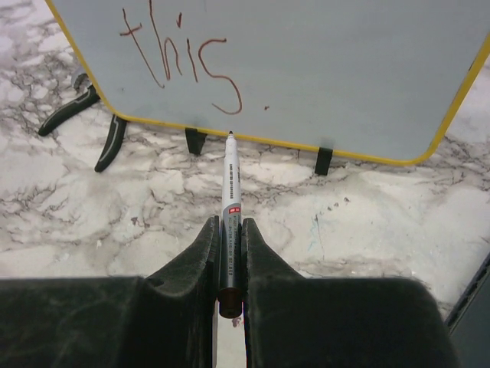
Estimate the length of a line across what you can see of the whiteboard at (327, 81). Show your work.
True size ~ 34.9 cm
Edges: (93, 81), (472, 81)
Size in the image = 472 - 93 = 379 px
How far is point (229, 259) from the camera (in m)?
0.117
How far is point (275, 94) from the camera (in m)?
0.253
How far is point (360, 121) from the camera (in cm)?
25.1
